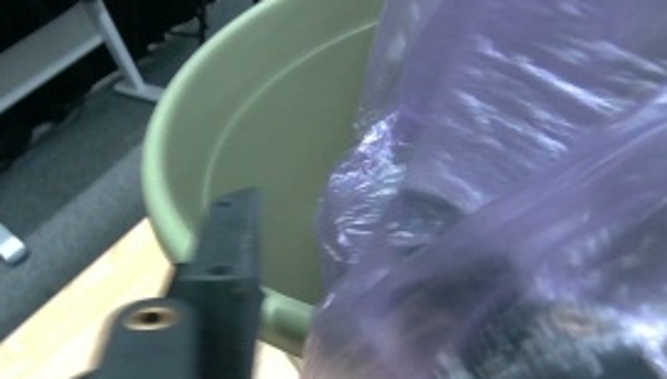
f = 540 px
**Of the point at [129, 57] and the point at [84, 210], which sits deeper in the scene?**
the point at [129, 57]

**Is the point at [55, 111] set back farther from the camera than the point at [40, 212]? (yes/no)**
yes

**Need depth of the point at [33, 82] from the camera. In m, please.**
1.79 meters

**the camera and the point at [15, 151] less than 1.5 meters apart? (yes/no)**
no

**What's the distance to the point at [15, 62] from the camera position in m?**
1.76 meters

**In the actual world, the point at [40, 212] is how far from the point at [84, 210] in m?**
0.17 meters

